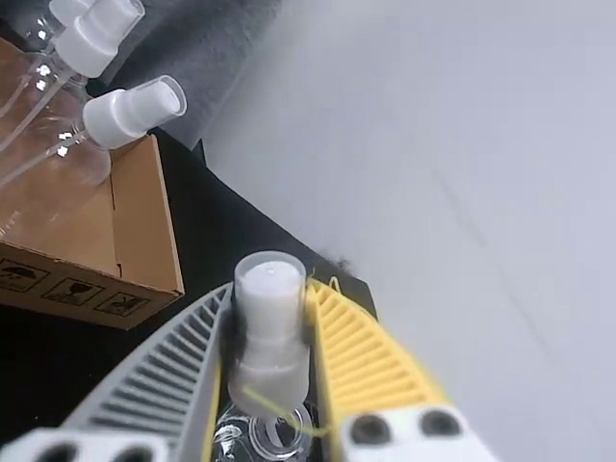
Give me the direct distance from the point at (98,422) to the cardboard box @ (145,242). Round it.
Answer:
Estimated: 10 inches.
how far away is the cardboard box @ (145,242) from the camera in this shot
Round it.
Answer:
12 inches.
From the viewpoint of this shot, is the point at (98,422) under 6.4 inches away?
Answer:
yep
